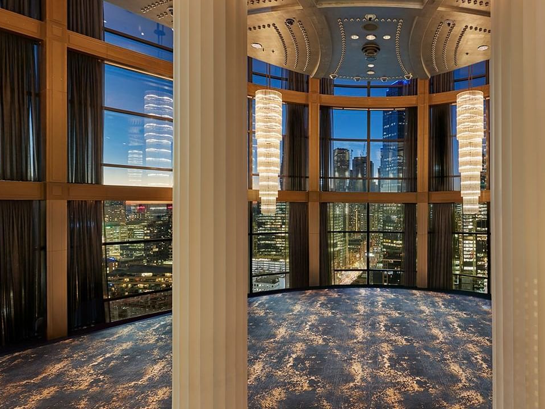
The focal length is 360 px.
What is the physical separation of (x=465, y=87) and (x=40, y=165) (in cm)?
982

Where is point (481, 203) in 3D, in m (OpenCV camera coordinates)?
(5.75, -0.02, 8.71)

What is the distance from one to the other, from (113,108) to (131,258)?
126 inches

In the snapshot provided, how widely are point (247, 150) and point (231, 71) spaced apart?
0.32 metres

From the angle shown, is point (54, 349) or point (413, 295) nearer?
point (54, 349)

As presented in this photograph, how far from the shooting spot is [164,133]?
9.21 m

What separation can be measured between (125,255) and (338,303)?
4807 mm

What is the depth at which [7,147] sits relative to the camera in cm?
756

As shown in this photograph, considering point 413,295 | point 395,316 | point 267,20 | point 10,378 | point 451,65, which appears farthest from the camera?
point 413,295

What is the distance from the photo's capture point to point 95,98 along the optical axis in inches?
327

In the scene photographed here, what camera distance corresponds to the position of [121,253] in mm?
8810

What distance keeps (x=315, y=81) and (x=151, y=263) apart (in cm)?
629

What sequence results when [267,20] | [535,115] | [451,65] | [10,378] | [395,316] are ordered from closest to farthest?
[535,115]
[267,20]
[451,65]
[10,378]
[395,316]

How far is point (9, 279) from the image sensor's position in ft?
24.7

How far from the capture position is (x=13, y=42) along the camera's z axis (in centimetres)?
762

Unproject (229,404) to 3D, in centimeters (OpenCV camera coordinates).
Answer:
(-14, 76, 145)

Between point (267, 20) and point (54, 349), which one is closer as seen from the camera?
point (267, 20)

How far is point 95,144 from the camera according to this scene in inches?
328

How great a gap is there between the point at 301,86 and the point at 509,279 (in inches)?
384

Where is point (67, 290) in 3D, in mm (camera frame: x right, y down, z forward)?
(-3592, 1612, 7975)

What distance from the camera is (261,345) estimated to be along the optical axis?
20.7 feet

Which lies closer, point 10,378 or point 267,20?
point 267,20

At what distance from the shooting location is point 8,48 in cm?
758
